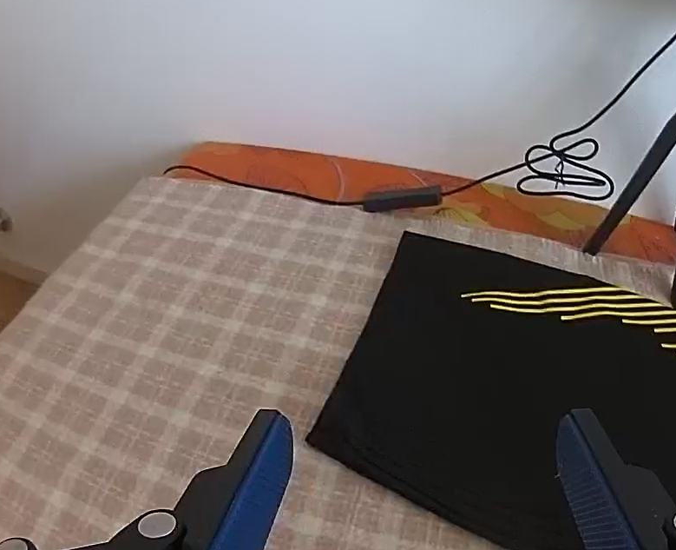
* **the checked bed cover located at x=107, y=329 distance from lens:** 14 inches
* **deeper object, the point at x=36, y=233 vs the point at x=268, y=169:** the point at x=36, y=233
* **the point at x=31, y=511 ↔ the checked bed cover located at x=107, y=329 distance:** 6 inches
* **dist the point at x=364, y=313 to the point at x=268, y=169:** 9 inches
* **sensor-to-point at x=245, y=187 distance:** 20 inches
